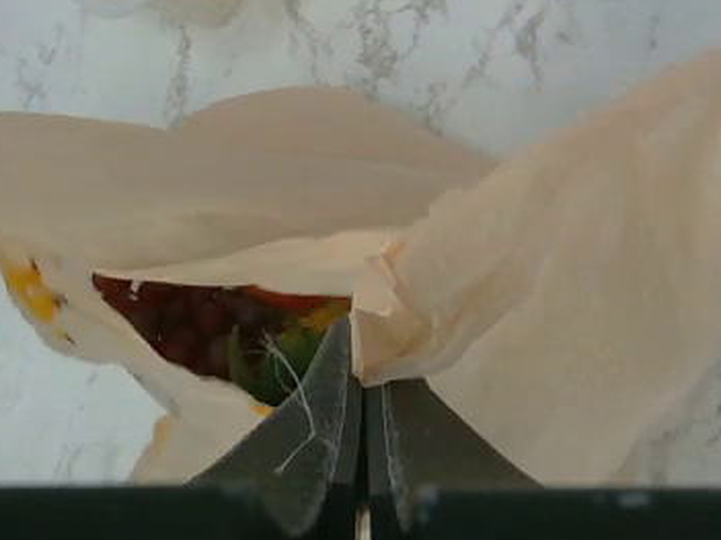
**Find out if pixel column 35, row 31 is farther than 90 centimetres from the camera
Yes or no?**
no

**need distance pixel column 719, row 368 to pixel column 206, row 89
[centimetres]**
About 39 centimetres.

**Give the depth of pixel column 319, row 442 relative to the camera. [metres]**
The camera is 0.09 metres from pixel column 319, row 442.

